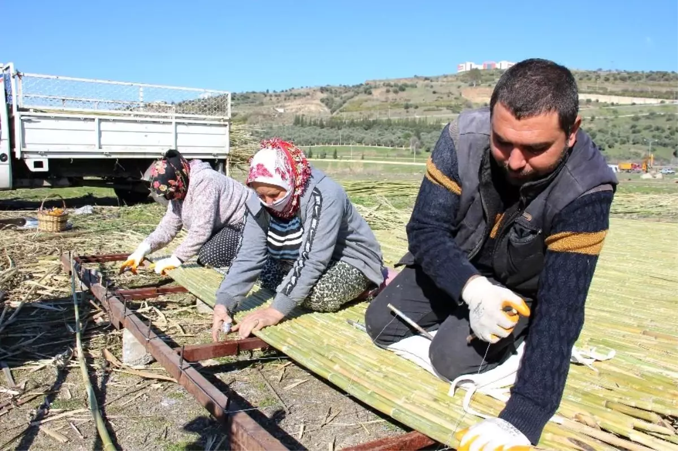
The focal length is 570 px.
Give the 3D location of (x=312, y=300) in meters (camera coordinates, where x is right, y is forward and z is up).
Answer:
(-0.14, 2.96, -0.39)

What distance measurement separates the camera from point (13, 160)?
884 cm

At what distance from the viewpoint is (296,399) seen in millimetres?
2686

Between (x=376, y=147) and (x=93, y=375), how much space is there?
31556 millimetres

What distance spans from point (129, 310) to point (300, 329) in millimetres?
978

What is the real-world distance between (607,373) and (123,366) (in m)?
2.32

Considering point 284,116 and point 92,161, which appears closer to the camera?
point 92,161

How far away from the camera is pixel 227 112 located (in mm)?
11266

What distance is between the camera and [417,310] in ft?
8.52

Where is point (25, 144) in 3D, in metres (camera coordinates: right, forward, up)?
(-4.77, 8.66, 1.23)

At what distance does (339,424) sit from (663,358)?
4.68ft

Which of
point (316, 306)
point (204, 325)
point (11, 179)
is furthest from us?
point (11, 179)

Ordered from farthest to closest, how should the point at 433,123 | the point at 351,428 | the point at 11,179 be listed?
the point at 433,123 → the point at 11,179 → the point at 351,428

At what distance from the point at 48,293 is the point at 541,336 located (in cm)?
371

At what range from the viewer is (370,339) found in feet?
8.66

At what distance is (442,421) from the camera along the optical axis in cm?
185

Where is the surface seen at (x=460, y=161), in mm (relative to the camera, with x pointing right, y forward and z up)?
(445, 2076, 233)

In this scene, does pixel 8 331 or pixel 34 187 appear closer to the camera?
pixel 8 331

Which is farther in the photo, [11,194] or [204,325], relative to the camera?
[11,194]

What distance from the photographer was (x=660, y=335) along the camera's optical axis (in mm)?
2773

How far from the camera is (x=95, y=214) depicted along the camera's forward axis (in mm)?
8328

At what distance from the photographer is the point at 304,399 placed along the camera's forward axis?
269cm

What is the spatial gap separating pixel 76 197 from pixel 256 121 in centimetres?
3481
